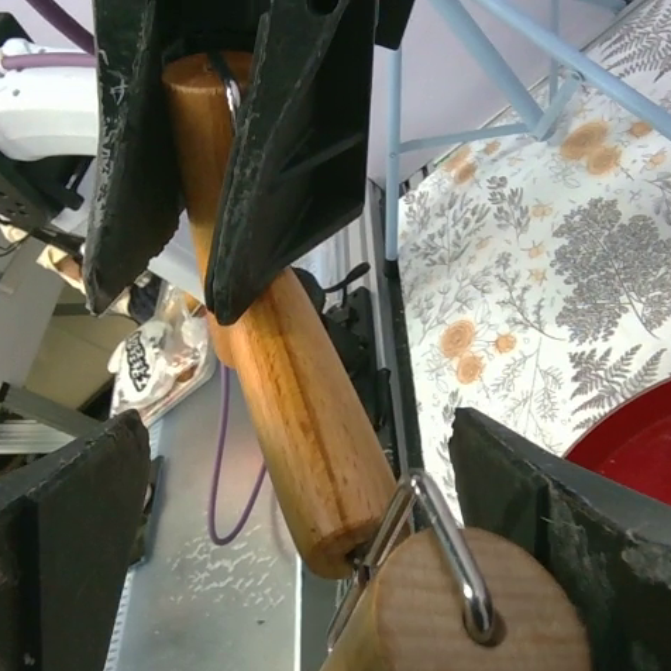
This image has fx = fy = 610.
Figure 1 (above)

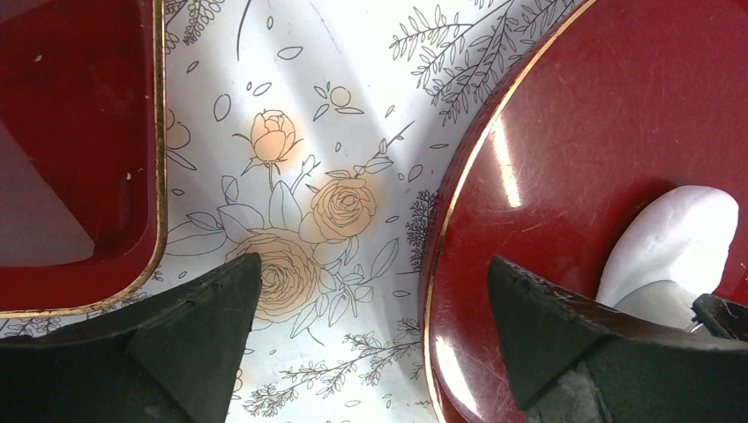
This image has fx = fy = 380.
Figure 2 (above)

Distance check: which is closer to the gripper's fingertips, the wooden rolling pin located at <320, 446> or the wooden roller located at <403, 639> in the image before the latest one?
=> wooden rolling pin
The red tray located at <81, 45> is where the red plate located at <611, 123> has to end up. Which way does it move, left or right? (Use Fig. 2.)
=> left
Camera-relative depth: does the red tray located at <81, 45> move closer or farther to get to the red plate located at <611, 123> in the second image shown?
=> farther
